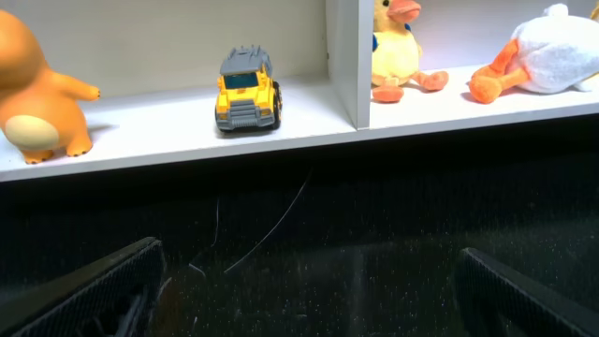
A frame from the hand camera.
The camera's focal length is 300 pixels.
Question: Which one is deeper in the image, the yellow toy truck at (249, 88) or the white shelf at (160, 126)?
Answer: The white shelf

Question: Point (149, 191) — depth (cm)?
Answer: About 40.5cm

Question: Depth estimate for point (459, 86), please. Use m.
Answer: About 0.360m

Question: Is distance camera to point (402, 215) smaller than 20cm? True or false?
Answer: False

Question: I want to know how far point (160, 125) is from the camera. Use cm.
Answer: About 34.9cm

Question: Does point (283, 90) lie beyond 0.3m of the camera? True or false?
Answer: True

